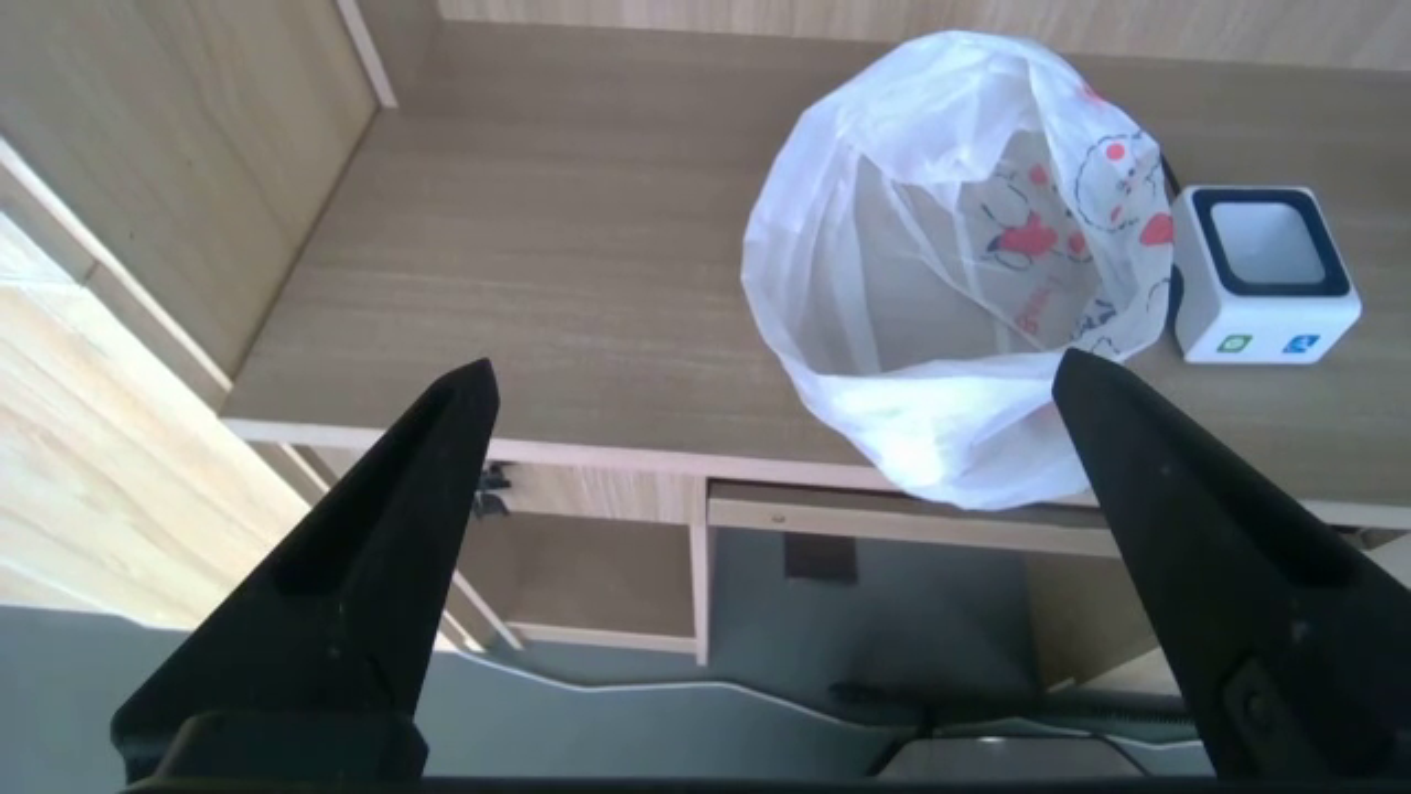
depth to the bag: 54.3 cm
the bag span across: 25.8 cm
